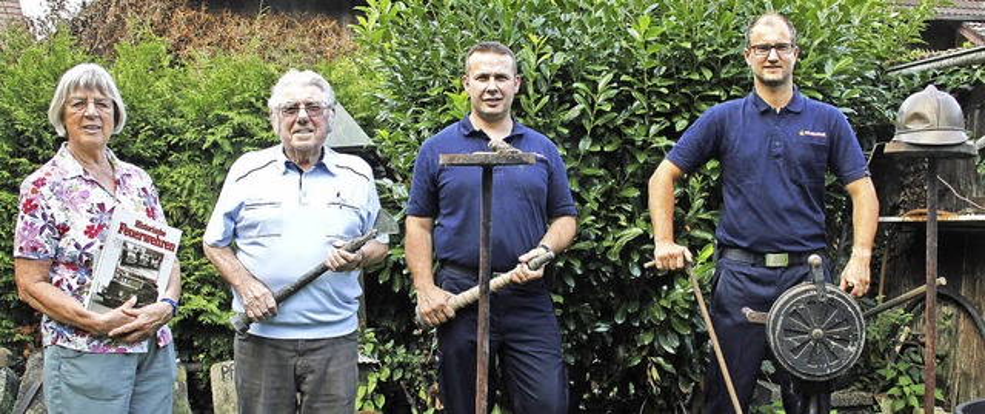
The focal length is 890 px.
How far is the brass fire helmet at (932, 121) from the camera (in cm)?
312.5
